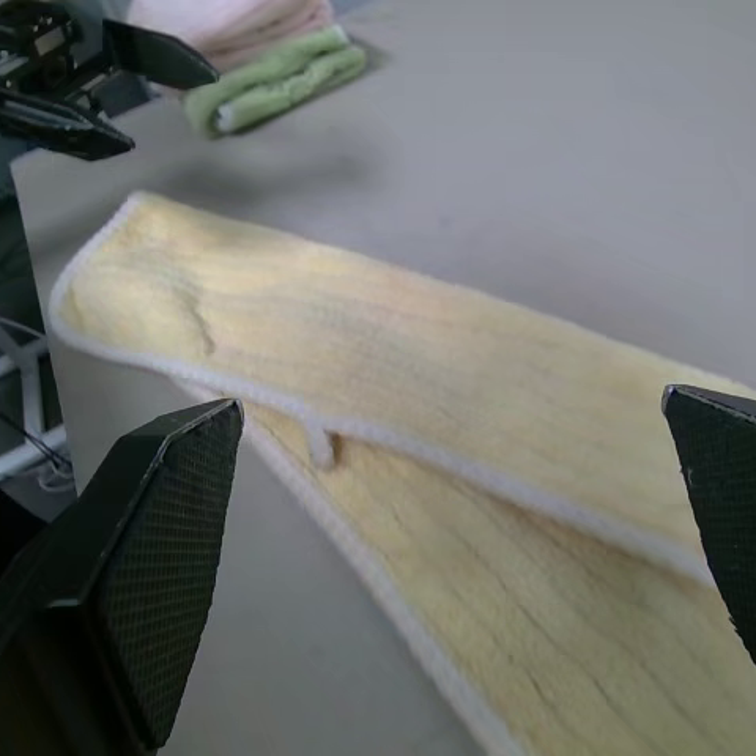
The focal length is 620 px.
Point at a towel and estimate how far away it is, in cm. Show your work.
Pixel: (304, 66)
Edge pixels: (189, 121), (352, 44)
Size in pixels = √((352 - 189)² + (121 - 44)²) = 180 px
Physical size ≈ 16.0 cm
Distance from the camera = focal length × physical size / size in pixels = 620 × 16.0 / 180 = 55.1 cm
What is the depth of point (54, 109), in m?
0.32
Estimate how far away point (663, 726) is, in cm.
15.7
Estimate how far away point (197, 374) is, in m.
0.31
